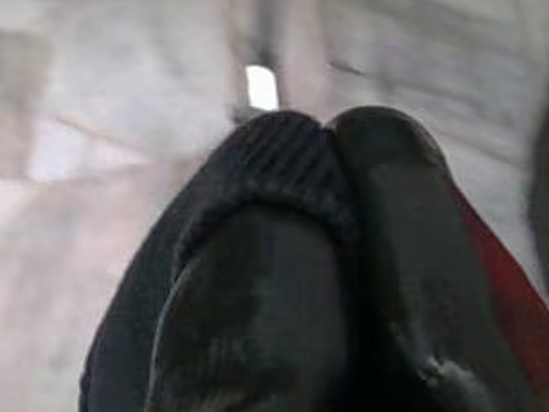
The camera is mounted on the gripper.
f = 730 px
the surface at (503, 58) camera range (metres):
1.011
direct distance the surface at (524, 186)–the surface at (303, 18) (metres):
0.386
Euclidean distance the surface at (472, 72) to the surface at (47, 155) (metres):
0.573
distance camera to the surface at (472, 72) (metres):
0.998
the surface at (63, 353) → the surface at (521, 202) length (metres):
0.560
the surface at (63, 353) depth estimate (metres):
0.802
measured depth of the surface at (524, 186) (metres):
0.906
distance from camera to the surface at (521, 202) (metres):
0.895
